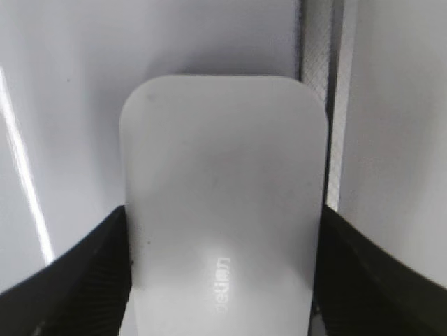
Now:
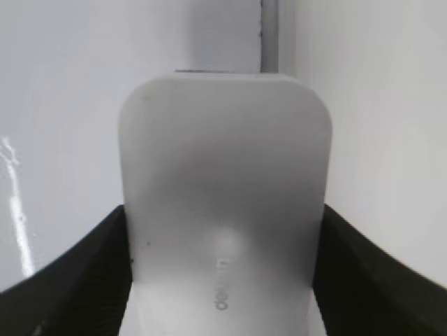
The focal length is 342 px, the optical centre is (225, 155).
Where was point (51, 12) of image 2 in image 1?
out of view
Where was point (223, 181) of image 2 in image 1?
moved
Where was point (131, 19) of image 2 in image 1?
out of view
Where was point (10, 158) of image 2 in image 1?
out of view
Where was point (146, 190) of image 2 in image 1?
moved
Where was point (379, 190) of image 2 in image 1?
out of view
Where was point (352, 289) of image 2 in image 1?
on the gripper
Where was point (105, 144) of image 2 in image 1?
out of view
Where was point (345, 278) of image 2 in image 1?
on the gripper
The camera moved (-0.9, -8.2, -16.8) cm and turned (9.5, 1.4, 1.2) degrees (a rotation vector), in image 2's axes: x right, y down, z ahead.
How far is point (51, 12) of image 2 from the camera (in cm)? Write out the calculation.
Match in image 1: out of view, so can't triangulate
Depth by eye ≈ 27.6 cm
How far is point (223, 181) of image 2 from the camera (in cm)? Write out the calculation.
Match in image 1: it moved, so can't triangulate
Depth by eye ≈ 10.4 cm
